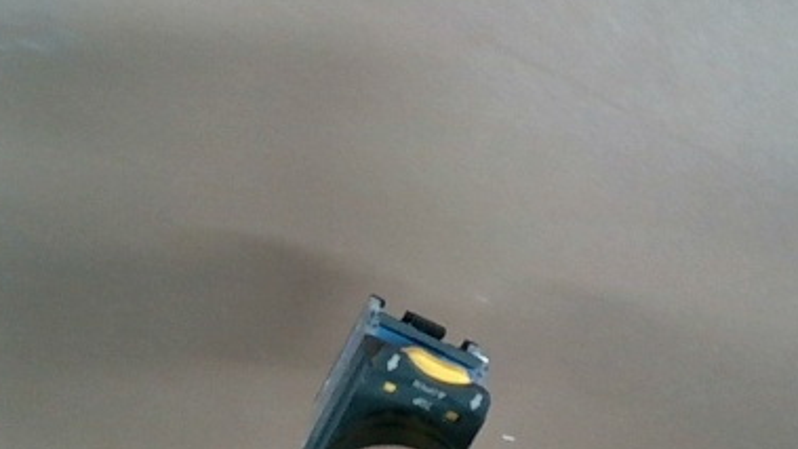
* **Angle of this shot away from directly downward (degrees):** 13
